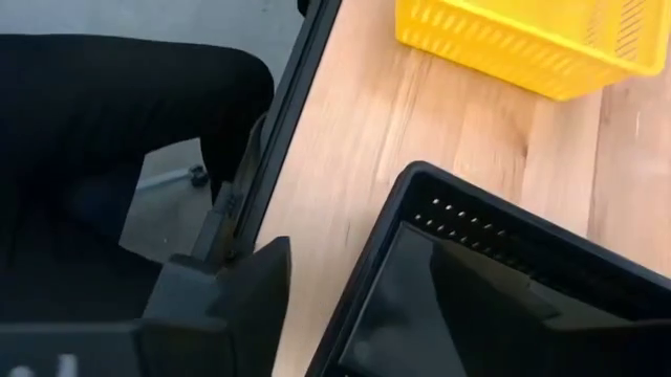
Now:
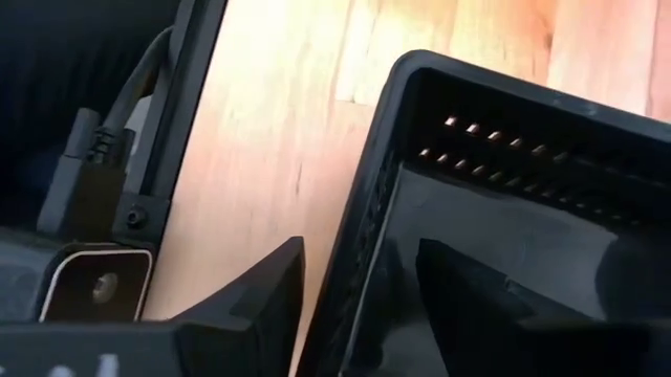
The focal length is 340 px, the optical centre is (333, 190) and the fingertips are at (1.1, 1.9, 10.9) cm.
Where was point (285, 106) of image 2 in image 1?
[341, 183]
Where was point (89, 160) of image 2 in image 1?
[223, 215]
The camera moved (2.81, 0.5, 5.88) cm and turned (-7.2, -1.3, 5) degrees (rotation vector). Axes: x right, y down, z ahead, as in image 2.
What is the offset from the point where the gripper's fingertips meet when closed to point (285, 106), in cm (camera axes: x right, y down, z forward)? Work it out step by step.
In image 1: (341, 183)
Lens distortion: small
With the camera's turn undone = (341, 183) rotated by (7.2, 1.3, -5) degrees = (346, 139)
Disparity in x = 346 - 285 = 61 px
Pixels from centre = 346 - 333 = 13 px
Depth = (focal length * move right - pixels from centre * move ahead) / disparity = (340 * 2.81 - 13 * 5.88) / 61 = (955.4 - 76.44) / 61 = 878.96 / 61 = 14.4 cm
Right of the camera = (x - centre x) * depth / focal length = (285 - 333) * 14.4 / 340 = -2.0 cm
Down from the camera = (y - centre y) * depth / focal length = (106 - 190) * 14.4 / 340 = -3.6 cm
From the fingertips = (right, down, depth) - fingertips = (-2.0, -3.6, 14.4) - (1.1, 1.9, 10.9) = (-3.1, -5.5, 3.5) cm
Between the fingers? no
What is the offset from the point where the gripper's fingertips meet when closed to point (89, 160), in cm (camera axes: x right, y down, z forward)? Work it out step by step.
In image 1: (223, 215)
Lens distortion: small
With the camera's turn undone = (223, 215) rotated by (7.2, 1.3, -5) degrees = (232, 181)
Disparity in x = 232 - 89 = 143 px
Pixels from centre = 232 - 333 = -101 px
Depth = (focal length * move right - pixels from centre * move ahead) / disparity = (340 * 2.81 - (-101) * 5.88) / 143 = (955.4 - (-593.88)) / 143 = 1549.28 / 143 = 10.8 cm
Right of the camera = (x - centre x) * depth / focal length = (89 - 333) * 10.8 / 340 = -7.8 cm
Down from the camera = (y - centre y) * depth / focal length = (160 - 190) * 10.8 / 340 = -1.0 cm
From the fingertips = (right, down, depth) - fingertips = (-7.8, -1.0, 10.8) - (1.1, 1.9, 10.9) = (-8.9, -2.9, -0.1) cm
Between the fingers? no
